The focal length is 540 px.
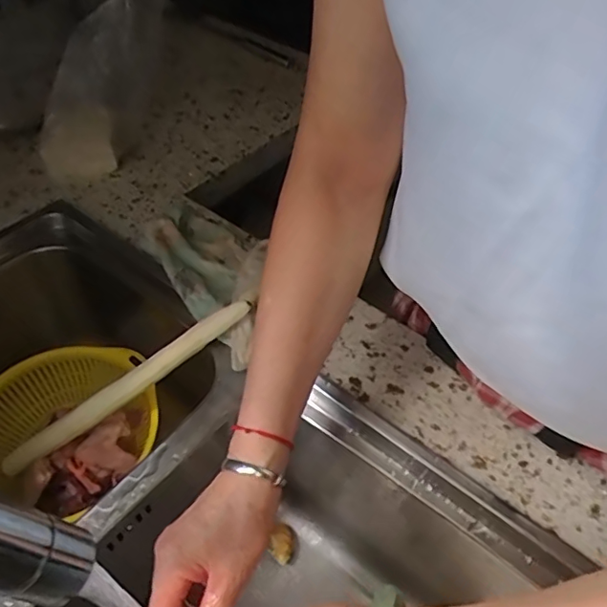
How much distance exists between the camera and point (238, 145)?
766 millimetres

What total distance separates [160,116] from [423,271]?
63.3cm

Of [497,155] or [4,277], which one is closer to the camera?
[497,155]

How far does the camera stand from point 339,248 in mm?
374

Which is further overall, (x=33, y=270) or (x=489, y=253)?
(x=33, y=270)

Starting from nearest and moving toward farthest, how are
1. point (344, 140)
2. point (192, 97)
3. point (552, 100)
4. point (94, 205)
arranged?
1. point (552, 100)
2. point (344, 140)
3. point (94, 205)
4. point (192, 97)

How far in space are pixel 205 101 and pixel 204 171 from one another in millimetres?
187

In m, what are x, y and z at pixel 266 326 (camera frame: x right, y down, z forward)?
(-0.026, 0.016, 0.374)

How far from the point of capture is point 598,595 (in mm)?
271

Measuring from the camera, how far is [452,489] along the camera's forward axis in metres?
0.445

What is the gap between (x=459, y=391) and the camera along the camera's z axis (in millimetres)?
505

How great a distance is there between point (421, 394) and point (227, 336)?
0.193 m

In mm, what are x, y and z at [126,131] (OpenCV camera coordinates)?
(-226, -219, 683)

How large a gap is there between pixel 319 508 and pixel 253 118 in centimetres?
56.3

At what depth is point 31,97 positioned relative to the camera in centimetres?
70.1

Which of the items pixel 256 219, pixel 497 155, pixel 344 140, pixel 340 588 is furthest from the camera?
pixel 256 219

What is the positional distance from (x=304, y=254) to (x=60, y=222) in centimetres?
38.8

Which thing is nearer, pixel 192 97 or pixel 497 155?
pixel 497 155

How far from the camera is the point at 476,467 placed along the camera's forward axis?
459mm

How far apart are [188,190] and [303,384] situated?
1.313 ft

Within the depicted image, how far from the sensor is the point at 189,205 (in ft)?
2.138

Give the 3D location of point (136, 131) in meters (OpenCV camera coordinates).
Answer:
(-0.218, -0.225, 0.699)

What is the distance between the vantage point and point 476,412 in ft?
1.621
